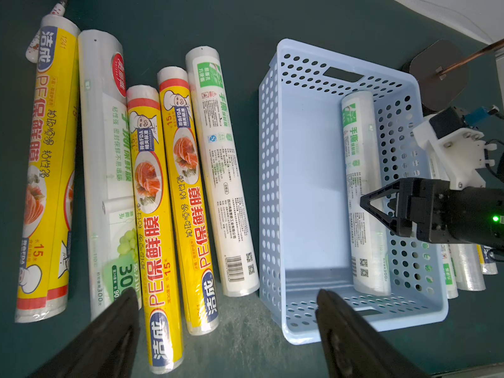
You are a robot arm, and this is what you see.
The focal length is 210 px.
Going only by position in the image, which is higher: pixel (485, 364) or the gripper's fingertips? The gripper's fingertips
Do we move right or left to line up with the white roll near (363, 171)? right
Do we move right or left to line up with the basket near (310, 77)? right
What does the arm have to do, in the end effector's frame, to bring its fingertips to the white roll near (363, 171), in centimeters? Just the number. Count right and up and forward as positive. (19.9, -4.1, 22.9)
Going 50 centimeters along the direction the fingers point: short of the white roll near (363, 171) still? No
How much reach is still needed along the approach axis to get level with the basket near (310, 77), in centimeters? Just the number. 29.9
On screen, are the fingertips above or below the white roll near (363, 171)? Below
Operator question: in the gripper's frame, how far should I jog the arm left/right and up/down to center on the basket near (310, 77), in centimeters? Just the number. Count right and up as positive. (12.3, 7.6)
